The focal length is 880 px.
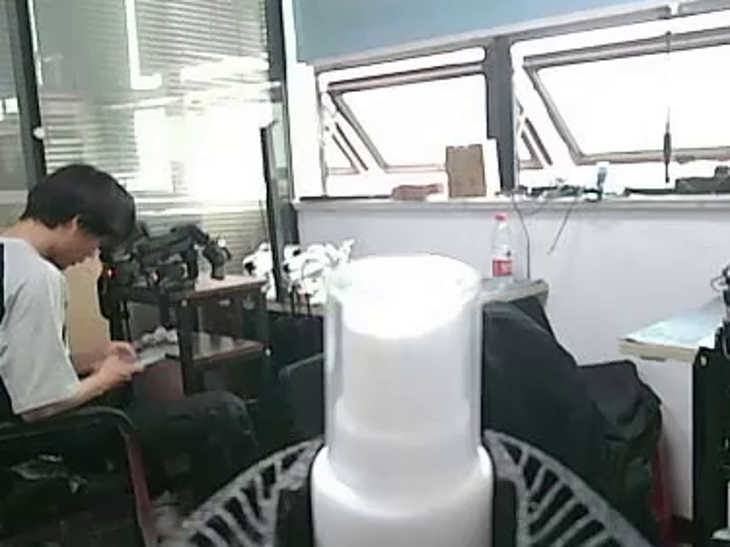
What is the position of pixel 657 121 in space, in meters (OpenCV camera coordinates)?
(0.807, -0.422, 2.395)

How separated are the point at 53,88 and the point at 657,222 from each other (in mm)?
1983

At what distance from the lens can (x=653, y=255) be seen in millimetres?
2386

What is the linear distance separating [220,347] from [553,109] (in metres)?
1.198

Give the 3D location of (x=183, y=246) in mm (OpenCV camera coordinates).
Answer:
(-491, -73, 2473)

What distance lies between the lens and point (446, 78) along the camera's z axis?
2904 mm

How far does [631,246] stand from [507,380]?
5.050 ft

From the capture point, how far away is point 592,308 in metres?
2.537

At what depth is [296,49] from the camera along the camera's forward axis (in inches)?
130.74

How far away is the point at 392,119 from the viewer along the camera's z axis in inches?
122.07

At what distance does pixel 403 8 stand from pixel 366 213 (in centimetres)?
71.0

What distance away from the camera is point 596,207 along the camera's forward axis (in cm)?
249.0

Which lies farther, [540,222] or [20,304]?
[540,222]

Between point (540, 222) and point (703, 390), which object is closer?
point (703, 390)

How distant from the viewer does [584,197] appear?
8.269ft

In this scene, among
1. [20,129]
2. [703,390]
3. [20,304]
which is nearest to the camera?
[703,390]

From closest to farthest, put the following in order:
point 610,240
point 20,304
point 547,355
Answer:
point 547,355, point 20,304, point 610,240

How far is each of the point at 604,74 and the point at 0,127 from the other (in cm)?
189.6

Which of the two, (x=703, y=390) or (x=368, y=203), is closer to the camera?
(x=703, y=390)

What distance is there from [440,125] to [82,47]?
1.214 metres

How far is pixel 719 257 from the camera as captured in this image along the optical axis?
2256 mm

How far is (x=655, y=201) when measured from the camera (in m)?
2.358

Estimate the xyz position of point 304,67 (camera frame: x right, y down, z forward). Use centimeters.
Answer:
(-21.8, -75.8, 330.7)
